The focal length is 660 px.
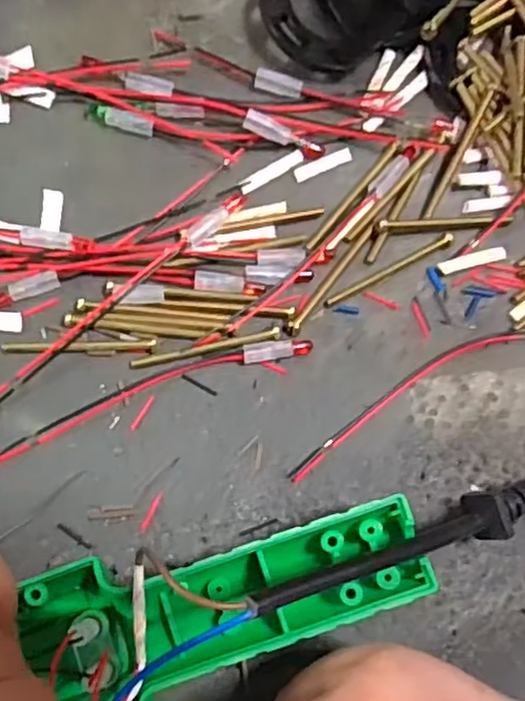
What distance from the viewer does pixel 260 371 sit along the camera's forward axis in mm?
250

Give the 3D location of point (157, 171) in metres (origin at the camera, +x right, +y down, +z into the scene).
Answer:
(-0.042, -0.067, 0.271)

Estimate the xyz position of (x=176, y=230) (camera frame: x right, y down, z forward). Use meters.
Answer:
(-0.034, -0.044, 0.261)

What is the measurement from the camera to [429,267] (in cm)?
27.1

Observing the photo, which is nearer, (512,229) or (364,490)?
(364,490)

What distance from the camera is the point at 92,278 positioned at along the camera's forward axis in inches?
9.96

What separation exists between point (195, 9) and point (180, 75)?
0.03 m

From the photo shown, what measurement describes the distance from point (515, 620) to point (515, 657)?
1.4 centimetres

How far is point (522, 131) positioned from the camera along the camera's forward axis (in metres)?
0.28

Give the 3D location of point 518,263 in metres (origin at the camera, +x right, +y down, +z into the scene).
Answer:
(0.102, -0.032, 0.275)

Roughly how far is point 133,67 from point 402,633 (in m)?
0.24

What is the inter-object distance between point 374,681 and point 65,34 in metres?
0.27

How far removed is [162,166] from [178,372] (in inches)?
3.30

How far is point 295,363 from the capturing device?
25.3 cm

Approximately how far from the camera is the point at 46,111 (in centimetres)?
27.3

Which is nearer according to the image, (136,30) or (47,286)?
(47,286)

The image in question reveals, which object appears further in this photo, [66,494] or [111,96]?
[111,96]

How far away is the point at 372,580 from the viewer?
0.662 feet

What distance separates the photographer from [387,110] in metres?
0.28

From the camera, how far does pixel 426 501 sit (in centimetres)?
23.6
